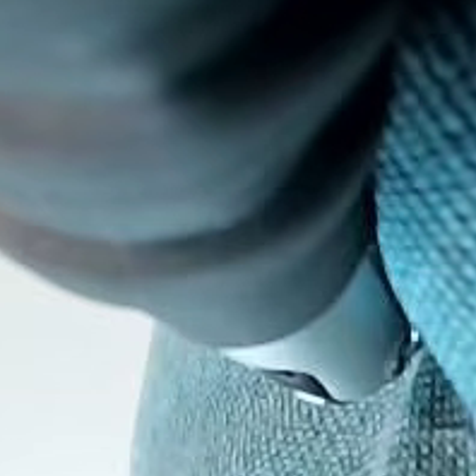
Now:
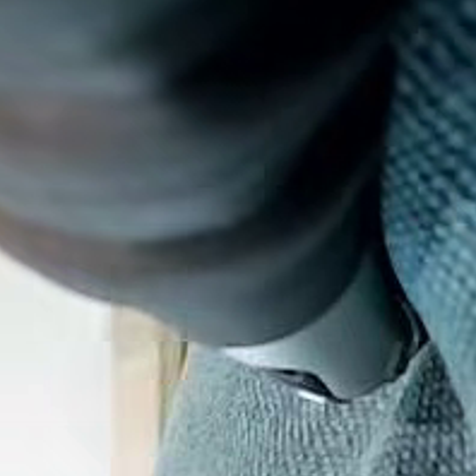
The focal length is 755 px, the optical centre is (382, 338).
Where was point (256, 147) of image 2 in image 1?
on the gripper
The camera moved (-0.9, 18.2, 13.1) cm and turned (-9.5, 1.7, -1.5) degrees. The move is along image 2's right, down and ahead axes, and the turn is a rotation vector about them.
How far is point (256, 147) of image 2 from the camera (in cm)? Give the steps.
In image 1: it moves with the camera, so can't triangulate
Estimated depth ≈ 6.4 cm
